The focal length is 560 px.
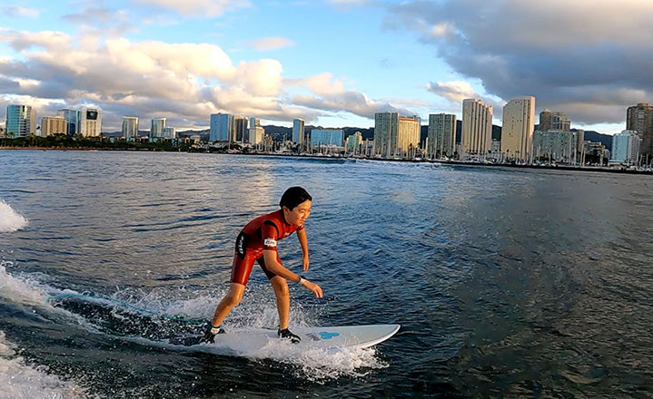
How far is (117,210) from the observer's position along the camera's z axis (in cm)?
2371

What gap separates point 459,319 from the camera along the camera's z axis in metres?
9.58

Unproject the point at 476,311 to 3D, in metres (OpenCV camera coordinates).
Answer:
(2.69, 2.03, 10.19)

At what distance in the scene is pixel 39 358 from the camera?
625 cm

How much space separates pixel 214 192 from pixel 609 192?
144 ft

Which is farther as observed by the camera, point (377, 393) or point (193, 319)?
point (193, 319)

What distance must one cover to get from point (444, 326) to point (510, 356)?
149 centimetres

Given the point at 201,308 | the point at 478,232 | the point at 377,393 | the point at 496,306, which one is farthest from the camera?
the point at 478,232

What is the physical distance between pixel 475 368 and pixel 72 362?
16.3 feet

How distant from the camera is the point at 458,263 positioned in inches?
595

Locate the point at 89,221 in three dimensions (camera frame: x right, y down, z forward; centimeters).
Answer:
(-855, 81, 1966)

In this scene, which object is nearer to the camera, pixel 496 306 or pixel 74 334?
pixel 74 334

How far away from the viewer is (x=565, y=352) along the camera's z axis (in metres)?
8.15

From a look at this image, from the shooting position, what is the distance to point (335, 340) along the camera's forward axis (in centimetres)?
741

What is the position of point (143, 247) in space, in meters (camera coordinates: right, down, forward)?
(-5.06, 1.32, 15.10)

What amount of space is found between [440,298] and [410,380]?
14.9ft

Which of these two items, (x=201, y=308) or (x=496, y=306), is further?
(x=496, y=306)

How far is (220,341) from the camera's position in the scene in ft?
24.1

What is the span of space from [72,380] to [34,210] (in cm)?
1903

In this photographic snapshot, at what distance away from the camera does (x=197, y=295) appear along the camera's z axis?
33.4ft

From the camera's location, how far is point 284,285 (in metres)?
7.27

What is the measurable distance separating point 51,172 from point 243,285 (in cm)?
5502

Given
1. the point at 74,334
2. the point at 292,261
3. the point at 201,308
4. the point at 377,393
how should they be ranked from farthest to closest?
the point at 292,261 → the point at 201,308 → the point at 74,334 → the point at 377,393
